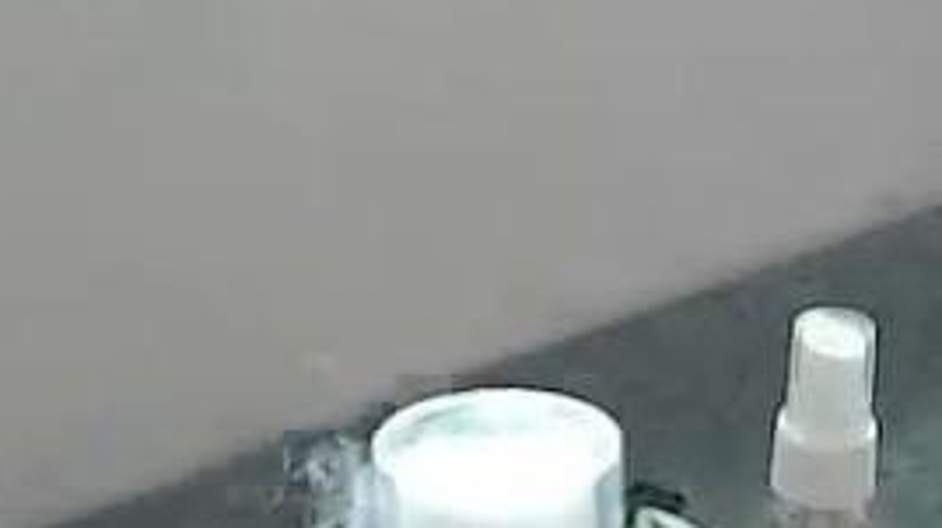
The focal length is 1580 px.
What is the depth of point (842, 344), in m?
0.340
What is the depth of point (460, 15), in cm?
50.4
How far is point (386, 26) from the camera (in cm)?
49.5
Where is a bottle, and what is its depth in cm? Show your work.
Position in the image: (828, 431)
Edge pixels: (773, 496), (875, 487)
Apparent size = sqrt((875 - 773)**2 + (496 - 487)**2) = 102 px
Actual size ~ 2.2 cm
Depth = focal length * actual size / apparent size = 1580 * 2.2 / 102 = 34.1 cm
